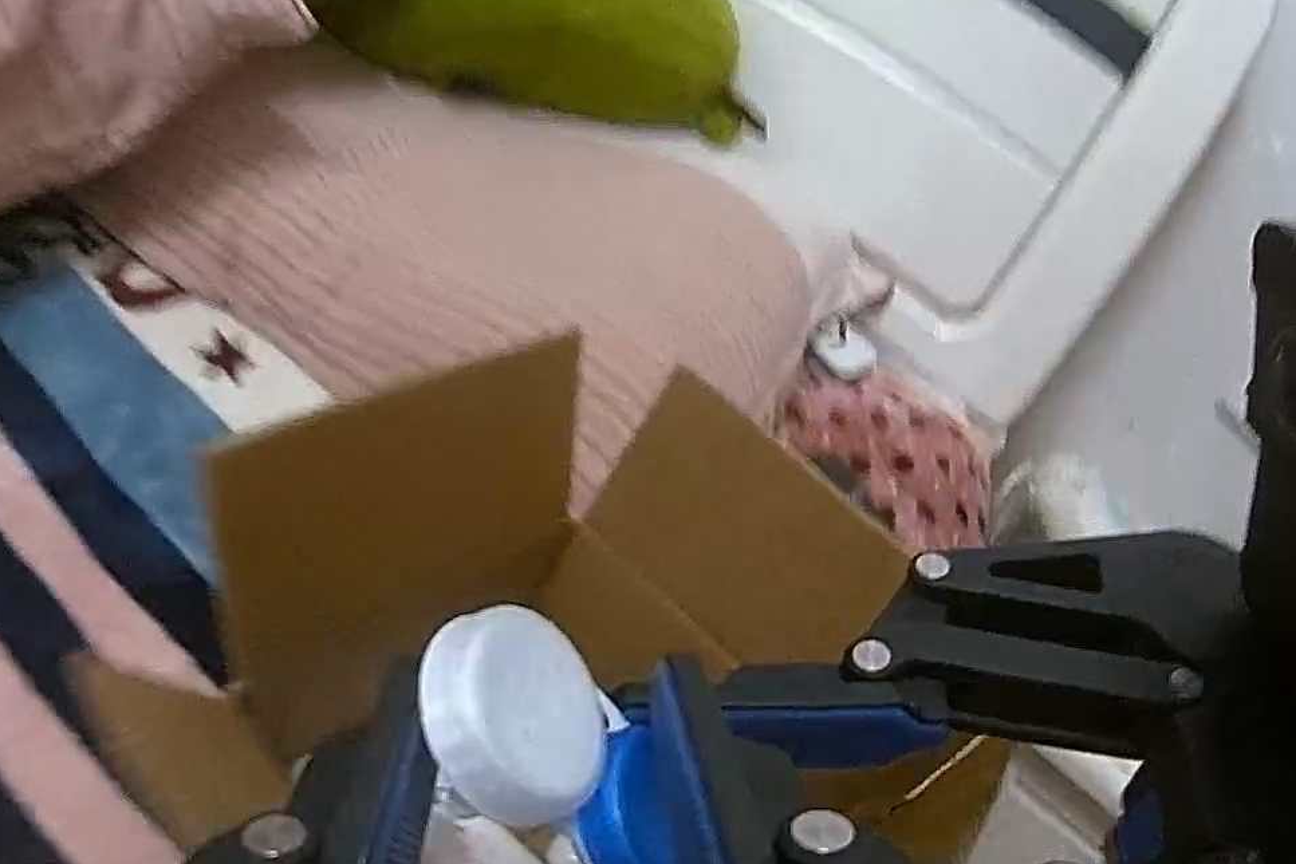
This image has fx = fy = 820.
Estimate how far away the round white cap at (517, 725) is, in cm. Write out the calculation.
True span: about 3.0 cm
Edge pixels: (463, 616), (563, 817)
Span in the image = sqrt((563 - 463)^2 + (817 - 616)^2) = 225 px
Depth = focal length * true span / span in the image = 820 * 3.0 / 225 = 10.9 cm
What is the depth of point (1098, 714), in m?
0.11
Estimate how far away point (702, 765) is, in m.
0.09
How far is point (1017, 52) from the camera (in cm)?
52.3
